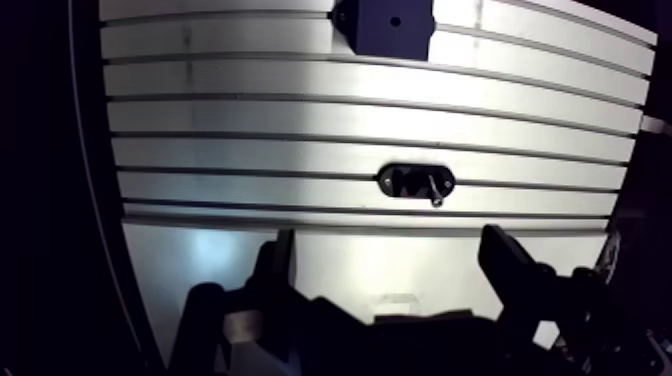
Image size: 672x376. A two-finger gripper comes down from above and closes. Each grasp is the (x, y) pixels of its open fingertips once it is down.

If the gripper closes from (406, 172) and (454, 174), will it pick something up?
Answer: No

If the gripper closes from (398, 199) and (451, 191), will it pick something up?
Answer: Yes

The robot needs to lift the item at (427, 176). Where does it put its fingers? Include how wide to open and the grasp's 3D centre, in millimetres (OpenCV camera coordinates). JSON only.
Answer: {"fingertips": [[426, 213], [434, 168]], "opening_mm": 64, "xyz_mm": [139, -1, 478]}

